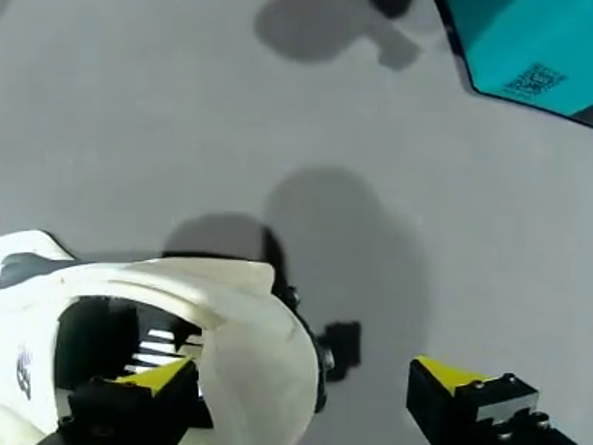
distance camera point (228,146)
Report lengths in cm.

19.0 cm

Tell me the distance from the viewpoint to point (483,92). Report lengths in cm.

21.5 cm

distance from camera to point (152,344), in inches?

5.3 in

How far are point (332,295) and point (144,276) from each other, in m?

0.115 m

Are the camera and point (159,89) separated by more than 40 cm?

no

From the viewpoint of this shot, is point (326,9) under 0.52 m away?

yes

